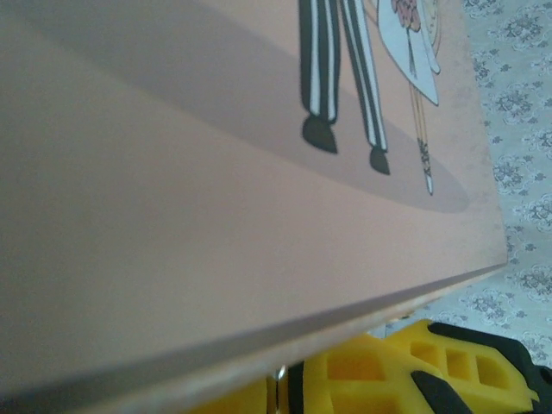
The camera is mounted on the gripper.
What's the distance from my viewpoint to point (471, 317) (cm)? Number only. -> 57
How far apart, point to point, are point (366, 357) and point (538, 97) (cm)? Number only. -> 60
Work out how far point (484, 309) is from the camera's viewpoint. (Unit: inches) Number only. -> 22
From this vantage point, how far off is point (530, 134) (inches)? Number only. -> 20
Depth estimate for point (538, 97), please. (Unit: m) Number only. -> 0.49
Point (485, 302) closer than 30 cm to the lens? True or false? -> false
